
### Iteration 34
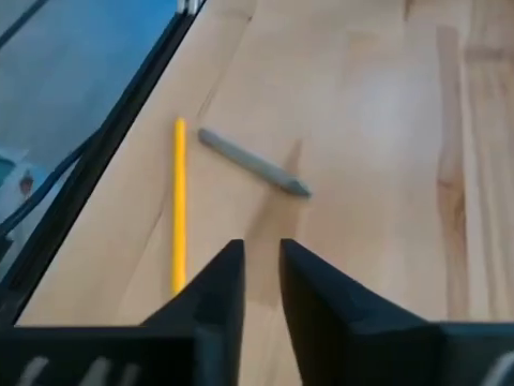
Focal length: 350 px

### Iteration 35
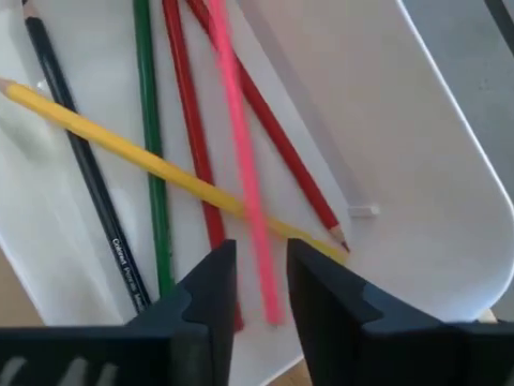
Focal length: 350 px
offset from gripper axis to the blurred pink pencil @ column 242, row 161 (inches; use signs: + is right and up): [-0.2, 0.4]
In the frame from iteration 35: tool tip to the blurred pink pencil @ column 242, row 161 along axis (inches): 2.6
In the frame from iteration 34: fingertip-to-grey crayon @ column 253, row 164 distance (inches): 4.7
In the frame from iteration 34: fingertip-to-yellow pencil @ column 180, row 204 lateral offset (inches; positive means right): -1.7
